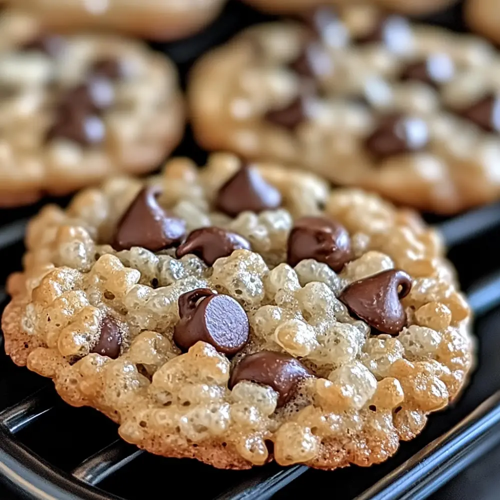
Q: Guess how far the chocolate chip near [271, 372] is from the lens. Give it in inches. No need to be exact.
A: Estimated at 5 inches.
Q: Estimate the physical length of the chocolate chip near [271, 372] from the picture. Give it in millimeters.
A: It's 10 millimeters long.
